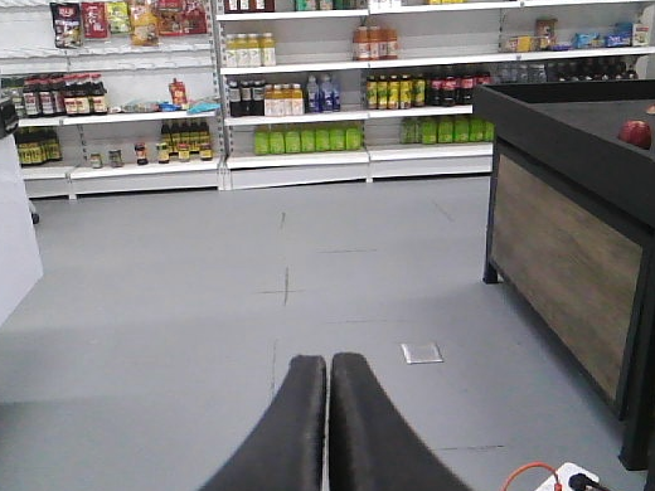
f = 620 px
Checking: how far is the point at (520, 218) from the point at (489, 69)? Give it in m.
2.28 m

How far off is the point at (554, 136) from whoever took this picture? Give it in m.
1.58 m

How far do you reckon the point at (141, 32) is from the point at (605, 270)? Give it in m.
3.29 m

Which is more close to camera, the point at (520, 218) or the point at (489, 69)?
The point at (520, 218)

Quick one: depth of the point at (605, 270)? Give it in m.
1.52 m

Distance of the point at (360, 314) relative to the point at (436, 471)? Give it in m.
2.20 m

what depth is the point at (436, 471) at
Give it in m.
0.08 m

